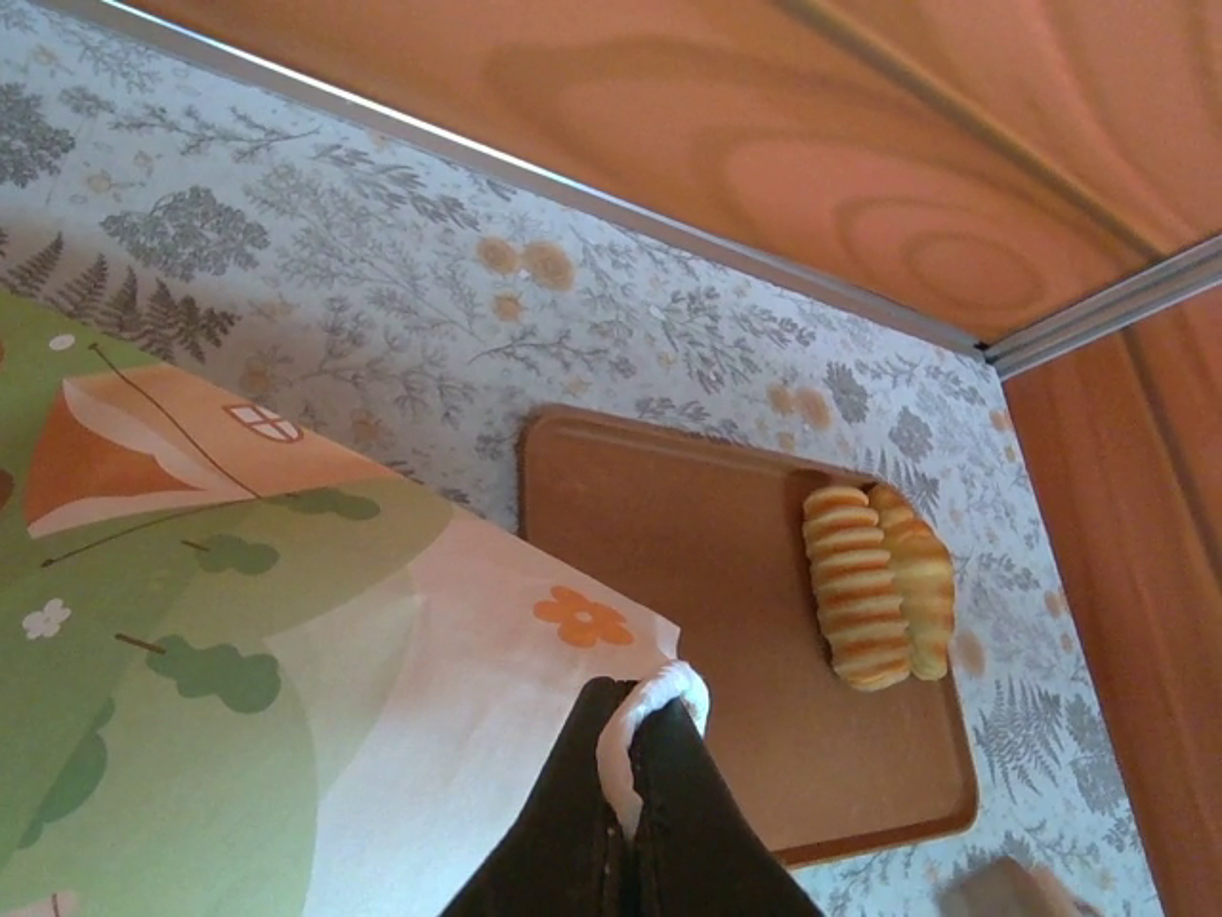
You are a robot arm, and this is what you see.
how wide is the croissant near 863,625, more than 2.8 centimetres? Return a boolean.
true
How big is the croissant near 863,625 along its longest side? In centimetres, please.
14.6 centimetres
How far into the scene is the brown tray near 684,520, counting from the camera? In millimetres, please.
499 millimetres
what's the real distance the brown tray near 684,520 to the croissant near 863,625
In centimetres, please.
14.5 centimetres
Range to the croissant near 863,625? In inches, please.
20.1 inches
